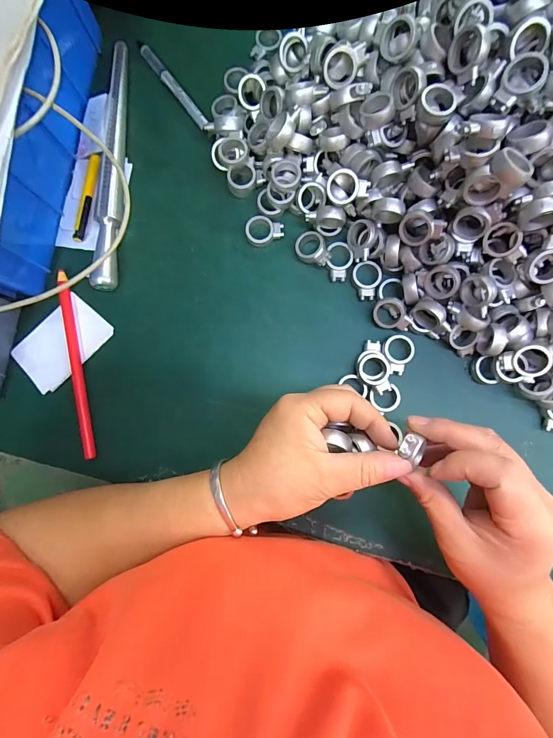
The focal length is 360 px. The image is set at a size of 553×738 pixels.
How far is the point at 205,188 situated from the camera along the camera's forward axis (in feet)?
1.094

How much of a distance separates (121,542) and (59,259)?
25.8cm

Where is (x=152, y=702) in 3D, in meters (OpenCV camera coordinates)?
(-0.043, 0.116, 0.124)

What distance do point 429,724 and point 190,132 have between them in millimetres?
451

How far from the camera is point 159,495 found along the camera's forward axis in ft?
0.756

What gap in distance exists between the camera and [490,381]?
0.300 meters

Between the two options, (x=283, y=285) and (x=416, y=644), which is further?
(x=283, y=285)

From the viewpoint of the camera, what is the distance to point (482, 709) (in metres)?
0.175

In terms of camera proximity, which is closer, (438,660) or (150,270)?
(438,660)

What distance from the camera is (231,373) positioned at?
0.315 m

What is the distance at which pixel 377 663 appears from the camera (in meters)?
0.184

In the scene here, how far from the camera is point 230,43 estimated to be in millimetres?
369

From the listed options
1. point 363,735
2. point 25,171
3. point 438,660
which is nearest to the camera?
point 363,735

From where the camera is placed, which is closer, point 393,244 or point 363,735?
point 363,735

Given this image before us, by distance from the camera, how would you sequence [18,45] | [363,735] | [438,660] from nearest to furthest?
[363,735] < [438,660] < [18,45]

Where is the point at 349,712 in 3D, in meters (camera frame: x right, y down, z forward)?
(0.032, 0.152, 0.157)

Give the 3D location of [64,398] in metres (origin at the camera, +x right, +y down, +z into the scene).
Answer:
(-0.190, 0.026, 0.319)

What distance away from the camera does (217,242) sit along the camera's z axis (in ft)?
1.076

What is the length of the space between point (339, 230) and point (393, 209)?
1.99 inches

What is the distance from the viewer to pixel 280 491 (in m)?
0.206

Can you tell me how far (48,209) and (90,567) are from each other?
0.293 m

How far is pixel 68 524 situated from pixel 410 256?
0.318 metres

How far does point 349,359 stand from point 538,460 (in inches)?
7.19
